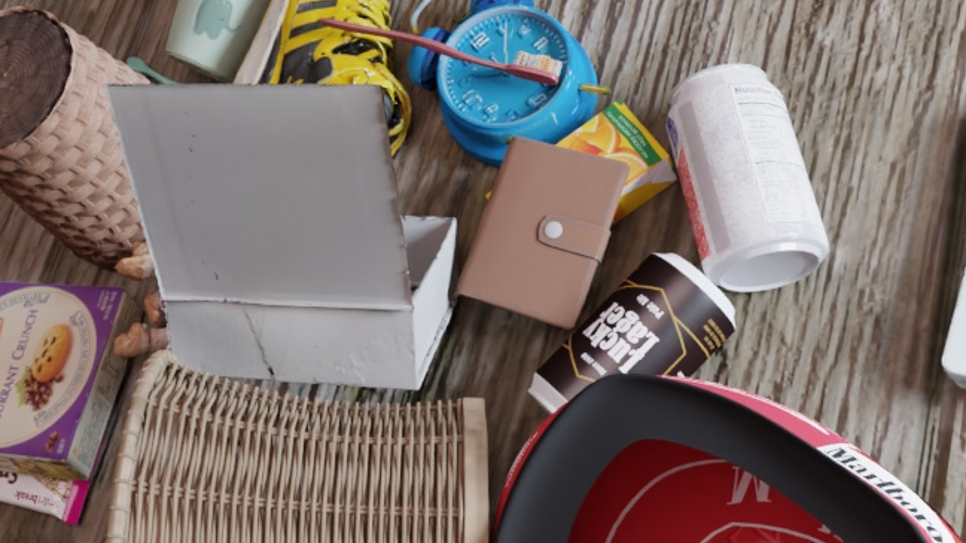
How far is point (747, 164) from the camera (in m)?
0.86
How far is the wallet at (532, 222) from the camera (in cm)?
92.3
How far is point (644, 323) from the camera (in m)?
0.84
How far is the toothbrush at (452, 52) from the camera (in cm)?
98.3
